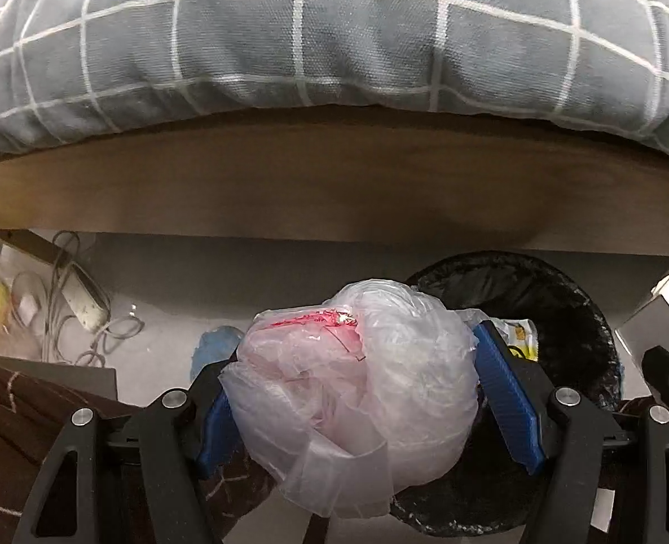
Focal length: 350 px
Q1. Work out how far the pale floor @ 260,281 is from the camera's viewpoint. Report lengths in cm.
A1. 57.9cm.

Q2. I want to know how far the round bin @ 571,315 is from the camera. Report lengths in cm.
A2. 30.1cm.

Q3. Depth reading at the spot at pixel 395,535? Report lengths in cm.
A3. 45.8cm.

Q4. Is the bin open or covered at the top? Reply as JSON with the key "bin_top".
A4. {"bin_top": "open"}

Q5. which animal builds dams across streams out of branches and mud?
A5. Beavers build dams like that.

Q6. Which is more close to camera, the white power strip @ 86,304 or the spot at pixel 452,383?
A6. The spot at pixel 452,383.

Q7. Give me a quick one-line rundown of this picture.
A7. A gripper with blue pads is holding a crumpled plastic bag by a black-lined bin, beside a wooden bed frame with grey checked bedding.

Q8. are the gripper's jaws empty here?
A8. No, there's a crumpled plastic bag between them.

